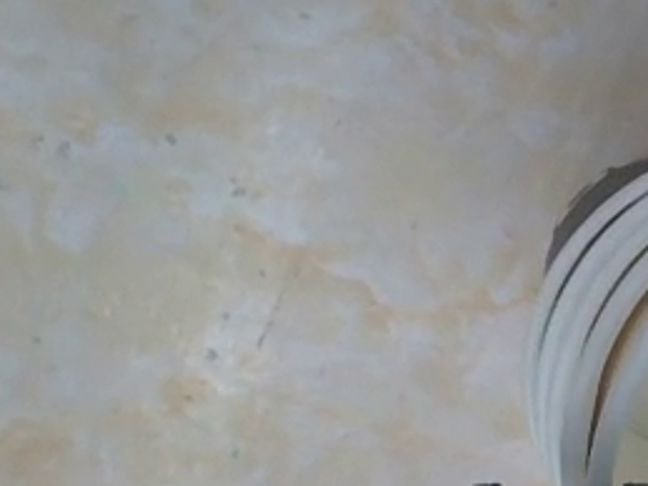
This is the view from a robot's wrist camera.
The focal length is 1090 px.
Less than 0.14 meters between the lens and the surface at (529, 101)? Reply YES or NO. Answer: NO
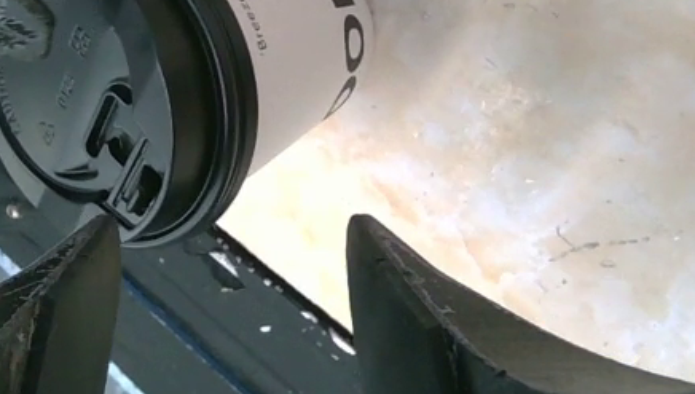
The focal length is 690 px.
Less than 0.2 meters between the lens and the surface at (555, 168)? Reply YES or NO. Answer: NO
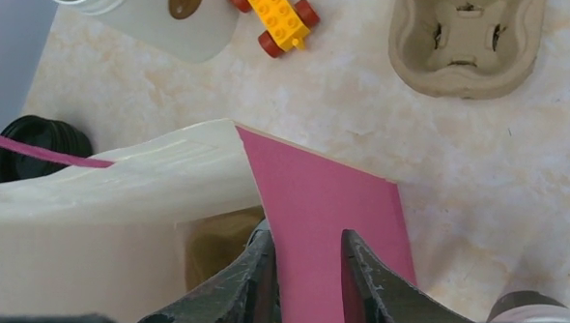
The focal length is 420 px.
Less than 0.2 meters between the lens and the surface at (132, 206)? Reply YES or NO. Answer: NO
